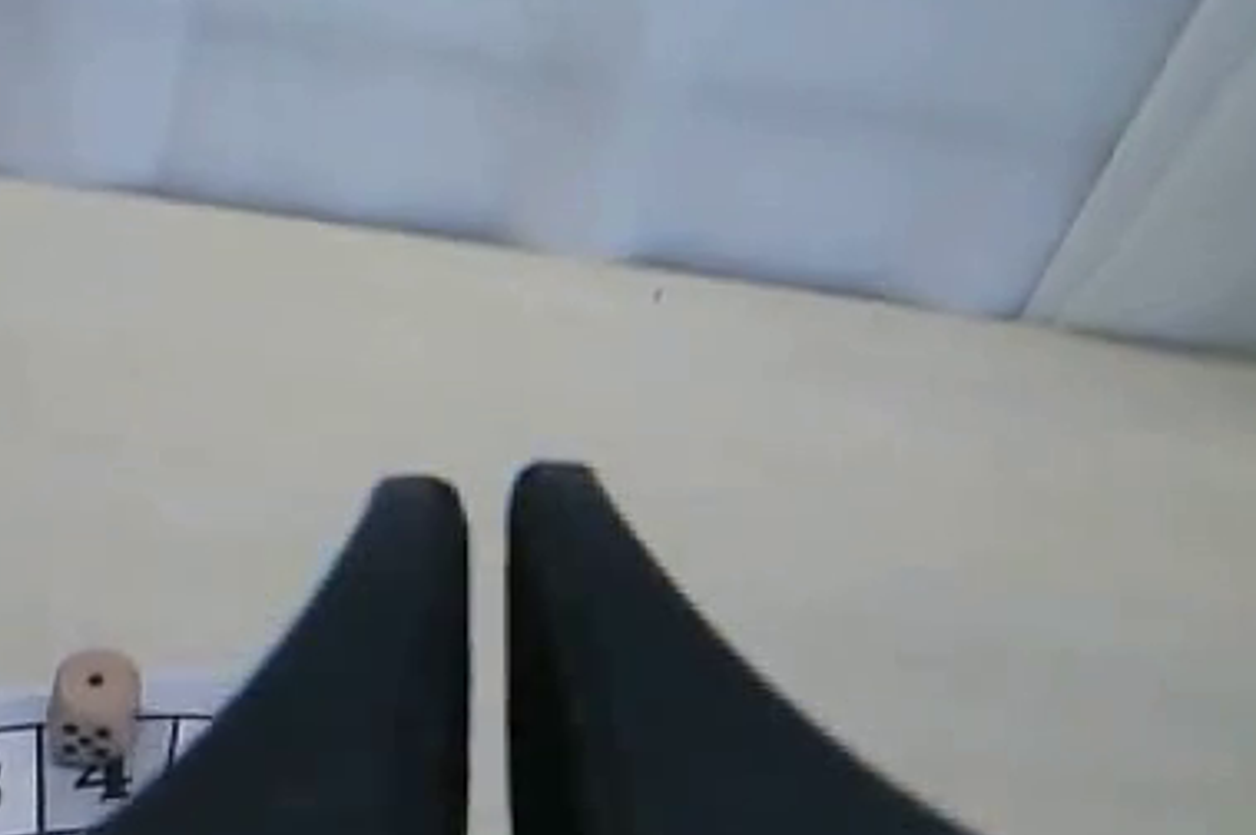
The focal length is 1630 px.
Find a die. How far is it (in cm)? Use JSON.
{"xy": [97, 690], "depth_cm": 59.1}
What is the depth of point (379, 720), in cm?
8.1
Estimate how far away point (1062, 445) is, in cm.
82.2
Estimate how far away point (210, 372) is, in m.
0.781
